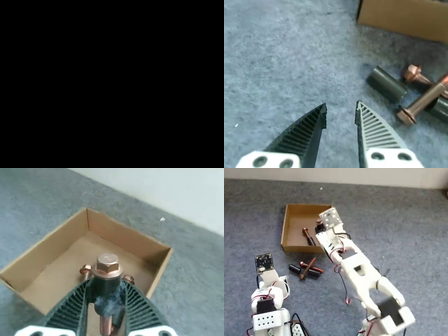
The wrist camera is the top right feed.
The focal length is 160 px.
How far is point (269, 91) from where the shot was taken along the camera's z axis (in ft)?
0.488

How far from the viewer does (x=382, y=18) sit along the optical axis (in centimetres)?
14.5

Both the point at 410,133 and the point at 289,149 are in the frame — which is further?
the point at 410,133

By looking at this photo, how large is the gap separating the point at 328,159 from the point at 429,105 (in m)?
0.100

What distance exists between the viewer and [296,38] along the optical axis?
159mm

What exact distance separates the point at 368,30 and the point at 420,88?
0.076 meters

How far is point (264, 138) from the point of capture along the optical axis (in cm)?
14.0

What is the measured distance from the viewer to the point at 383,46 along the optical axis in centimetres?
15.8

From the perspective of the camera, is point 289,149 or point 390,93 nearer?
point 289,149

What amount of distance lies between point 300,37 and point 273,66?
0.128 feet

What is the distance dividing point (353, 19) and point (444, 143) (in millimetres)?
146

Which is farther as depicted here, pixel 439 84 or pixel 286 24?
pixel 286 24

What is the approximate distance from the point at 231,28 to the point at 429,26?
7.50 inches

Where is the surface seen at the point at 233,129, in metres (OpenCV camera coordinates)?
(-0.092, 0.041, 0.142)

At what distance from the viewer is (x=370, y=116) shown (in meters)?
0.104

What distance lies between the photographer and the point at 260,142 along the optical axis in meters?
0.140

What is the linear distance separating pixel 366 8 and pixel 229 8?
144 mm

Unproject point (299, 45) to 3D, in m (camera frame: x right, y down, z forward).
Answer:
(-0.037, -0.038, 0.158)

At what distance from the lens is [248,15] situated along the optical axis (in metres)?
0.165

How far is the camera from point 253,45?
158mm

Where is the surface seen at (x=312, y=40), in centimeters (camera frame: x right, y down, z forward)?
(-2.4, -4.3, 15.9)

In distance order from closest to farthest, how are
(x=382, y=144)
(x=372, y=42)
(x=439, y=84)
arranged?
(x=382, y=144)
(x=439, y=84)
(x=372, y=42)

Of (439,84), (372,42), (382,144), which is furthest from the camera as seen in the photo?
(372,42)
